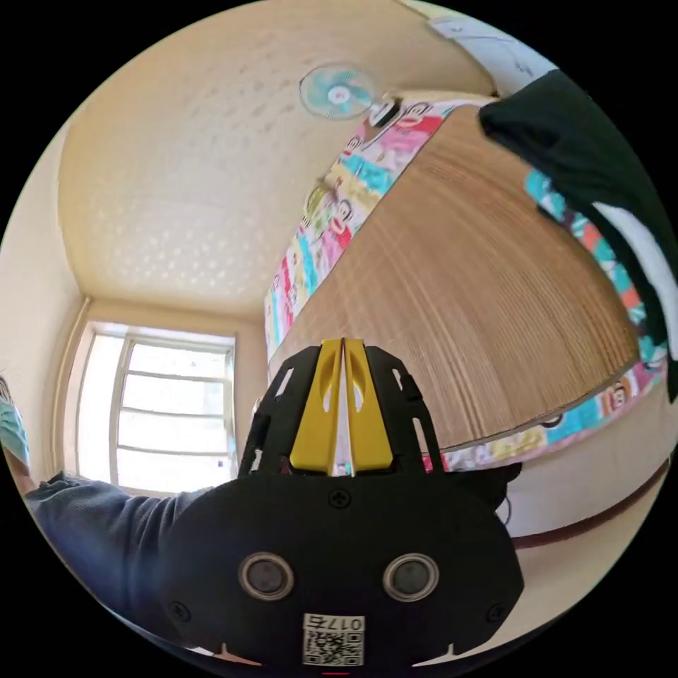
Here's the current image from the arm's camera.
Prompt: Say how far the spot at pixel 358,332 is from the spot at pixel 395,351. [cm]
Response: 15.6 centimetres.

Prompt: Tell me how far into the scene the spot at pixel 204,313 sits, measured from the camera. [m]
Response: 1.775 metres.

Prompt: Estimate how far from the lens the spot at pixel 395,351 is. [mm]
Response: 442 millimetres.

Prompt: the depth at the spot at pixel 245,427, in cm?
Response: 161.6 centimetres.

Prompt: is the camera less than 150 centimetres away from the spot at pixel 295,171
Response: Yes.

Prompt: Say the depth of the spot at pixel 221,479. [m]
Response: 1.389 metres.

